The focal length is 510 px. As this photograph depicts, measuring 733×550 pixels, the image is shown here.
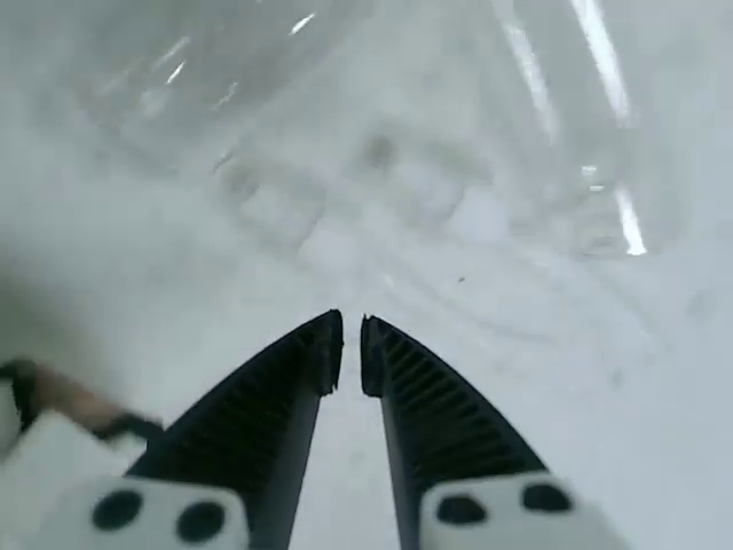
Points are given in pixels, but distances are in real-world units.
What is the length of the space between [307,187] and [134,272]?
6.9 cm

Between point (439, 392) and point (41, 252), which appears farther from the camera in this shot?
point (41, 252)

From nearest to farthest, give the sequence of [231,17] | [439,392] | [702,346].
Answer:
[439,392] → [231,17] → [702,346]

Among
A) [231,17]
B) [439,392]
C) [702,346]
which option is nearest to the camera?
[439,392]

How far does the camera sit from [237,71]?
16.4cm

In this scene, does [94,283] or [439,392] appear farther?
[94,283]

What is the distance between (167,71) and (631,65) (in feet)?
0.509

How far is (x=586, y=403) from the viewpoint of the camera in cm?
22.2

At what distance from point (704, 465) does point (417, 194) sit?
0.180 meters

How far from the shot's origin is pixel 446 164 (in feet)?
0.598

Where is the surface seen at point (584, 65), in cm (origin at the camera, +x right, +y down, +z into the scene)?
(7.2, -7.2, 17.9)

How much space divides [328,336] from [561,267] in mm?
113

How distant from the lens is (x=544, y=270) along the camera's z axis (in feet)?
0.665

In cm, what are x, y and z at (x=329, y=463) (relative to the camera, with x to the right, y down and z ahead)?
(-2.0, 8.1, 22.3)

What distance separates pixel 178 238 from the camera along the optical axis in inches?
7.12

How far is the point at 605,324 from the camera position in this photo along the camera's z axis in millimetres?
213

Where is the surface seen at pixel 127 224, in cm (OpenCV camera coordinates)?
(-8.5, -1.8, 17.8)

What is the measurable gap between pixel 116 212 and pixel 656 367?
22.0cm

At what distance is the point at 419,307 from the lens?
0.655 ft

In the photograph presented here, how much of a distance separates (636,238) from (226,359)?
0.165 m

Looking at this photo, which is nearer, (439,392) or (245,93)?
(439,392)

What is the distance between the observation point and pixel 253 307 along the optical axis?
0.631ft

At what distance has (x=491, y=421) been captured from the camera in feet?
0.323
